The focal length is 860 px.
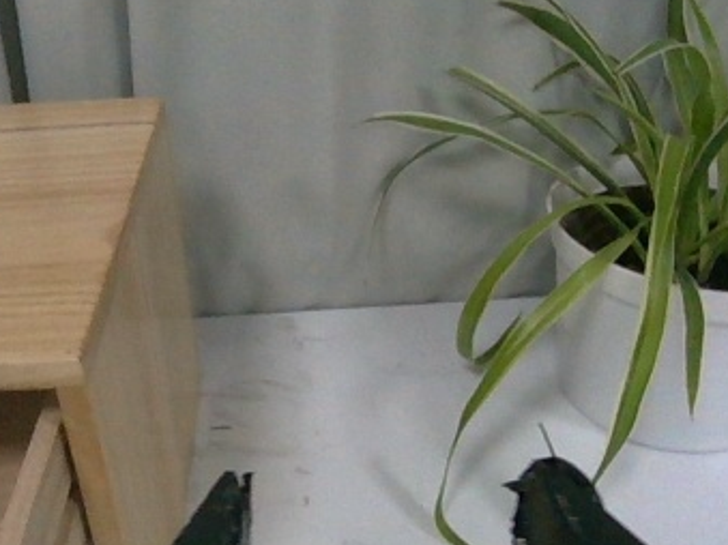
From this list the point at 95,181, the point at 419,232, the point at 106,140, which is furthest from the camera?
the point at 419,232

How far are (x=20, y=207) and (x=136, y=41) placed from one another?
0.600 ft

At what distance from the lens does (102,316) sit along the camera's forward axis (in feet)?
1.013

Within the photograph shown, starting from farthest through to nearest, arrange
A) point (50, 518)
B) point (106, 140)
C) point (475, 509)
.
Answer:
point (475, 509), point (106, 140), point (50, 518)

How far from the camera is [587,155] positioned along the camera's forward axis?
554mm

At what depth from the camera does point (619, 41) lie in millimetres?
570

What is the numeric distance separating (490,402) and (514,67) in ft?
0.724

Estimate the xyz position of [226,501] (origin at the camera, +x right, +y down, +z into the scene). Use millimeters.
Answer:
(-15, 24, 90)

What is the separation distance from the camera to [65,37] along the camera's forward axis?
50.8 cm

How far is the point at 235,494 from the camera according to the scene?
3.60 inches

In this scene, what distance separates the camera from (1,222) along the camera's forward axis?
35.9cm

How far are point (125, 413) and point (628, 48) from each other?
1.341 feet

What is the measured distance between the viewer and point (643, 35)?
1.867 feet

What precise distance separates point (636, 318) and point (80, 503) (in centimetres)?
31.5

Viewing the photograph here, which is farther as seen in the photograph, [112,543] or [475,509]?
[475,509]

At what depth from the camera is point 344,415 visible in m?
0.568

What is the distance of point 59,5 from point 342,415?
312 millimetres

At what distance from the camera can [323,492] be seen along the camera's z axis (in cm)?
50.6

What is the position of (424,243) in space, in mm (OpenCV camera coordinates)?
(43, -21, 640)

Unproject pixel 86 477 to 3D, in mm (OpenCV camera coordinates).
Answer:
(-100, 74, 298)

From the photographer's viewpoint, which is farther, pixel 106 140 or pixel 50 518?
pixel 106 140

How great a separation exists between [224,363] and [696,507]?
1.042ft

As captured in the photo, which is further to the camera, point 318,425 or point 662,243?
point 318,425
